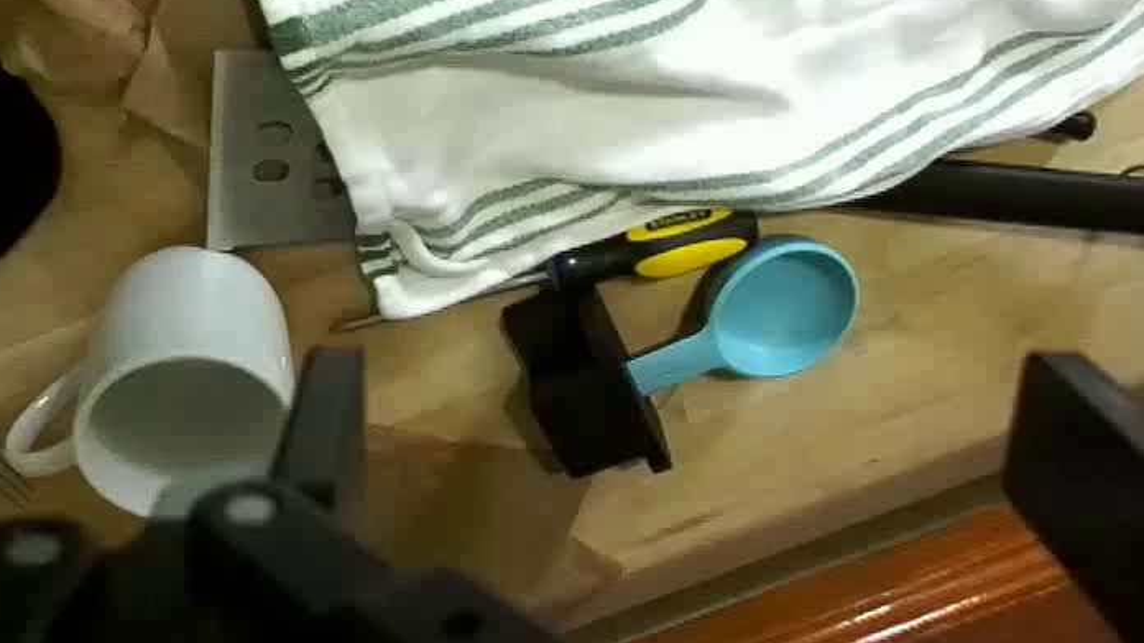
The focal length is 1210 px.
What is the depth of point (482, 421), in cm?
59.6
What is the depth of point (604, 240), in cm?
53.7
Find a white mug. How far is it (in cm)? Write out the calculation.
Position in the image: (158, 426)
Endpoints: (104, 495), (264, 278)
Span in the image = √((264 − 104)² + (495 − 278)²) = 270 px
Real span ≈ 10.7 cm
Depth = focal length × real span / span in the image = 1210 × 10.7 / 270 = 48.0 cm
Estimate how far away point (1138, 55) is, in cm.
53.1
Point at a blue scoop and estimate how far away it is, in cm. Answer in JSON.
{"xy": [779, 311], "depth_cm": 57.0}
